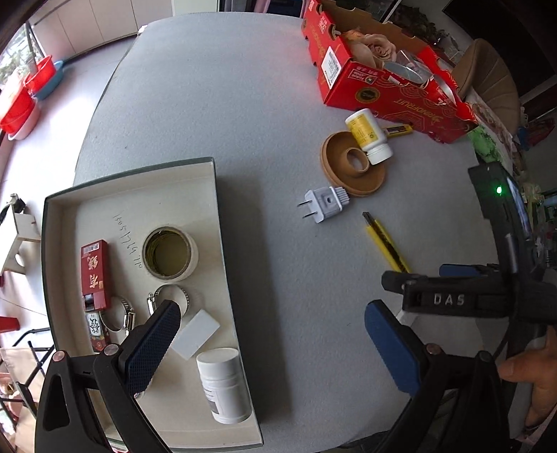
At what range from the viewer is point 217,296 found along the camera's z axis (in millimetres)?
186

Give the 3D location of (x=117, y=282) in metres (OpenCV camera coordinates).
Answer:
(-0.154, 0.051, 0.165)

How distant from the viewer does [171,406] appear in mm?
151

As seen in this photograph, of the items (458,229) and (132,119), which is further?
(458,229)

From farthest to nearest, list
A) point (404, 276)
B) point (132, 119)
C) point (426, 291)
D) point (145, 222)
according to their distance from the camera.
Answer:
point (132, 119), point (145, 222), point (404, 276), point (426, 291)

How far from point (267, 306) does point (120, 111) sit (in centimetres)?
30.1

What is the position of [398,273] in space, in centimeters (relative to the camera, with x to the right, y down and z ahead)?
(10.3, 3.9, 16.7)

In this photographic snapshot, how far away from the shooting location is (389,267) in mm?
231

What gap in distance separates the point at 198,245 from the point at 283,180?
10.6 centimetres

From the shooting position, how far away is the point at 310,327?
0.201 m

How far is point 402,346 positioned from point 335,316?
0.497 ft

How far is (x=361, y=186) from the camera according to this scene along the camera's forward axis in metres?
0.235

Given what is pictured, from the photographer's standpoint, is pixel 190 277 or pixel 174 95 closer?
pixel 190 277

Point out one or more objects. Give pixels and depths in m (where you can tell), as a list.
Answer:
- white block (196,334): 0.167 m
- white bottle (223,381): 0.140 m
- white tray (219,223)
- red box (96,273): 0.147 m
- red carton (382,80): 0.197 m

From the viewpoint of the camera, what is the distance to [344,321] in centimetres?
20.9

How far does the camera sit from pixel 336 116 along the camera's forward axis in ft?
0.849

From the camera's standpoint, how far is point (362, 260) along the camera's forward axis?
225 mm

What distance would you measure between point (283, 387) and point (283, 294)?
103mm
